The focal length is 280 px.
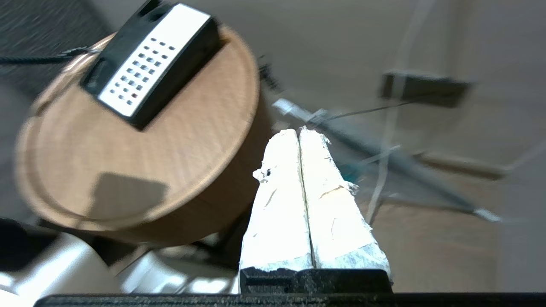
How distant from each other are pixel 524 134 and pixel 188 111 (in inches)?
29.89

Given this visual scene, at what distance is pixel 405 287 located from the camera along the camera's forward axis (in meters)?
0.781

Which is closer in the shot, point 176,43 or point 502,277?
point 176,43

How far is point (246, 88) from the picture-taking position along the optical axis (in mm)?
410

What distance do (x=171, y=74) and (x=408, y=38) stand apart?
0.424 meters

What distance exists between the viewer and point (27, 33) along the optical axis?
0.568 m

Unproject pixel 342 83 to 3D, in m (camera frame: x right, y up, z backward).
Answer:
(0.172, 0.186, -0.679)

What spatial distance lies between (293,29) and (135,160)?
40.4cm

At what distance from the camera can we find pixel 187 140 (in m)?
0.396

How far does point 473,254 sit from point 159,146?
34.30 inches

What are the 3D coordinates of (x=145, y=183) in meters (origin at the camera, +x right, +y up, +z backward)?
(-0.180, -0.036, -0.382)

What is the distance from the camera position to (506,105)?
57.3 cm

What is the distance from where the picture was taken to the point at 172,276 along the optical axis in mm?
646

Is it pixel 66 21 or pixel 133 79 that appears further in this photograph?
pixel 66 21

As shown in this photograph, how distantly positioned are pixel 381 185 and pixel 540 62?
468 mm

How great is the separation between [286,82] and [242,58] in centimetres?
33.2

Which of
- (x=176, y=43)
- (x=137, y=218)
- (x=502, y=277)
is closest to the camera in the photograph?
(x=137, y=218)

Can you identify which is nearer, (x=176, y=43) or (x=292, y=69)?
(x=176, y=43)

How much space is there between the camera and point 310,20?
1.752 ft

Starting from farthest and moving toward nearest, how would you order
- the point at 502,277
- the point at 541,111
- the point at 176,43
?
the point at 502,277 → the point at 541,111 → the point at 176,43

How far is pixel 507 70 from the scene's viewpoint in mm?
495

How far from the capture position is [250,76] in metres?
0.417

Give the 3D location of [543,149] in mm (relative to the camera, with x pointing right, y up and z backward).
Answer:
(665, 22, -662)
